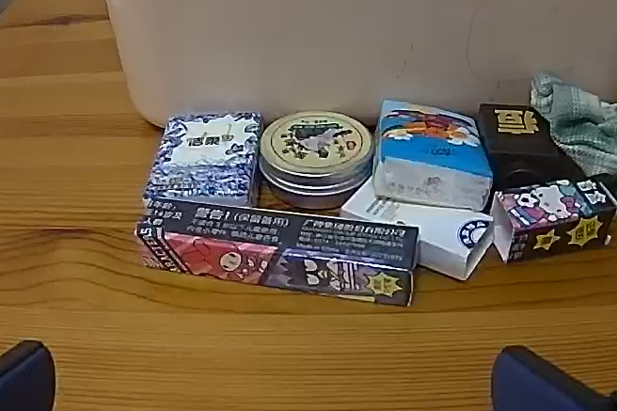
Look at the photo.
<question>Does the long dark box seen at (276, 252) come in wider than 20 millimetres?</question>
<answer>Yes</answer>
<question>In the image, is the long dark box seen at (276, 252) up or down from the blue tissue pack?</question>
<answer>down</answer>
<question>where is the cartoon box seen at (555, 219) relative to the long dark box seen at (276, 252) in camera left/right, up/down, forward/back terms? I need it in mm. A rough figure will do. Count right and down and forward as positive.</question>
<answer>(113, -12, 3)</answer>
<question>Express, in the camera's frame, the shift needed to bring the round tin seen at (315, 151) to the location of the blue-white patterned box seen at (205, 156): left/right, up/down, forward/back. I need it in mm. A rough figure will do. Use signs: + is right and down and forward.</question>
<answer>(-50, 2, -2)</answer>
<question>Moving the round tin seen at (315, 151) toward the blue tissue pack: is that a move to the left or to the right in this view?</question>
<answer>right</answer>
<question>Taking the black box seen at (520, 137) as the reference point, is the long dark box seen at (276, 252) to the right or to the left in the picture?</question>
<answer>left</answer>
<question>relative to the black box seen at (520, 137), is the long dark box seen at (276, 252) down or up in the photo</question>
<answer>down</answer>
